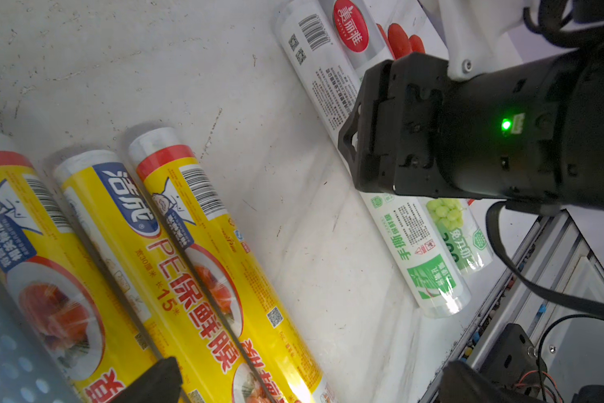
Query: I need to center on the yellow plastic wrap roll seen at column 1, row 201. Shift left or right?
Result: left
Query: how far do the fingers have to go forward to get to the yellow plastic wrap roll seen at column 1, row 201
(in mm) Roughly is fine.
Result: 76
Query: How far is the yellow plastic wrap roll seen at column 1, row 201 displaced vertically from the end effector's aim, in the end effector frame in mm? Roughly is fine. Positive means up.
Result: 29
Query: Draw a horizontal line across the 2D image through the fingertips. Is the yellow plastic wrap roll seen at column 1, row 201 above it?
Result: yes
